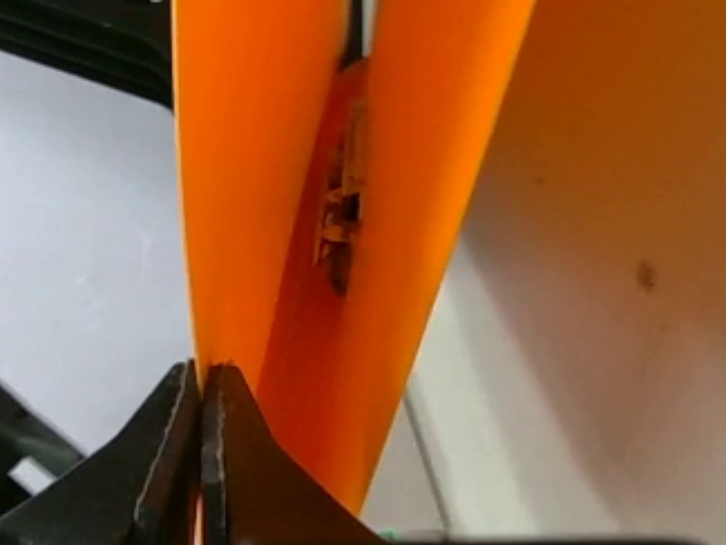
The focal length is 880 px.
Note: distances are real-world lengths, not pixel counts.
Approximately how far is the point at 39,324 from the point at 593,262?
82.8 centimetres

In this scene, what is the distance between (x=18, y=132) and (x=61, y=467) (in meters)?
0.50

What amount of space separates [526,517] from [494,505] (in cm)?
2.5

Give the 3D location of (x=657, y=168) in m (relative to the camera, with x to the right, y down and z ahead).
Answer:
(0.052, -0.019, 0.165)

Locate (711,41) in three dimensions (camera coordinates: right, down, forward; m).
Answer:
(0.055, -0.037, 0.147)

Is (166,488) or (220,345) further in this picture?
(220,345)

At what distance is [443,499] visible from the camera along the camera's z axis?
0.31m

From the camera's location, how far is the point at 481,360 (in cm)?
27.4

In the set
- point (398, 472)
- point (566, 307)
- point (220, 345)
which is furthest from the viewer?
point (398, 472)

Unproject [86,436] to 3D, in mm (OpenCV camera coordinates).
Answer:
(-319, 190, 977)

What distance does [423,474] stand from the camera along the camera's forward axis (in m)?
0.32

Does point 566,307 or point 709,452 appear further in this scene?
point 566,307

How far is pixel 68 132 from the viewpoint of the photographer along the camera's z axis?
2.786ft

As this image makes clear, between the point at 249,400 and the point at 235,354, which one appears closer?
the point at 249,400

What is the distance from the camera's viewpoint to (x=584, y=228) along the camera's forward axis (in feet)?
0.65

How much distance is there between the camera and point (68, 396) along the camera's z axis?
95.5cm

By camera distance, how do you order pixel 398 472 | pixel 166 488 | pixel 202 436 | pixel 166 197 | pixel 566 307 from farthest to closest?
pixel 166 197
pixel 398 472
pixel 566 307
pixel 202 436
pixel 166 488

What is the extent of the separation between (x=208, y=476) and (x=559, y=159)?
13.9cm

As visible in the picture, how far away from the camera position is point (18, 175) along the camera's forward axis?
85.4cm

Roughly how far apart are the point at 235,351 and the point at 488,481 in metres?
0.13

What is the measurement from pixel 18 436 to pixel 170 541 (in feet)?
1.40

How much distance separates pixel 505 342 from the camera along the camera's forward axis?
25.0 centimetres

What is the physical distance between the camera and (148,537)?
0.243 ft
